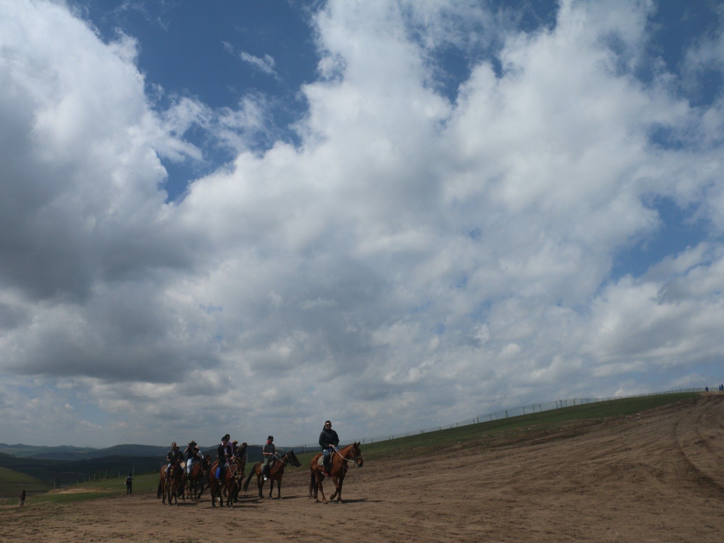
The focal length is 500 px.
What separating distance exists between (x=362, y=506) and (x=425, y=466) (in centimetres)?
2203

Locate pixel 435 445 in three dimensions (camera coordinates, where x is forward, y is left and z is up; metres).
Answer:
(60.81, -9.04, -21.36)

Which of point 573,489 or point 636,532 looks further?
point 573,489

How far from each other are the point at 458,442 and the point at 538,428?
1017 centimetres

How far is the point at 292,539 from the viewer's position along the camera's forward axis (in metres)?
15.1

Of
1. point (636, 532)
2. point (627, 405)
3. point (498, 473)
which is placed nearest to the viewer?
point (636, 532)

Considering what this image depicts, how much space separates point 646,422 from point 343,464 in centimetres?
4373

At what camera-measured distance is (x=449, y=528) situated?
16.5m

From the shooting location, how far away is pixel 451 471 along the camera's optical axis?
36150mm

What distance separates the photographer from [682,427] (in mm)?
44283

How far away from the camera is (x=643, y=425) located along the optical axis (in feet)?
163

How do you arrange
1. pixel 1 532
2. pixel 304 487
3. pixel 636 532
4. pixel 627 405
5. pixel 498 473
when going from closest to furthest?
pixel 636 532 < pixel 1 532 < pixel 498 473 < pixel 304 487 < pixel 627 405

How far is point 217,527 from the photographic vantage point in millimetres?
17447

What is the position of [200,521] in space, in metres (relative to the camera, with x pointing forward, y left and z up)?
(19.30, 6.25, -9.70)

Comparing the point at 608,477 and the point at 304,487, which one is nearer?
the point at 608,477

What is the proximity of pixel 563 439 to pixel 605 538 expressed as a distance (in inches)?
1398

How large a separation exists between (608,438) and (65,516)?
1564 inches

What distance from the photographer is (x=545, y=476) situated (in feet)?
91.6

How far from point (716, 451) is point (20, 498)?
61.9 m

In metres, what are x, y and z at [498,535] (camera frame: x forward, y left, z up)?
(15.42, -4.27, -8.24)

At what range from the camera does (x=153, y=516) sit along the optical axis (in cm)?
2238

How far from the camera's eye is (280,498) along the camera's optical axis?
29.5m
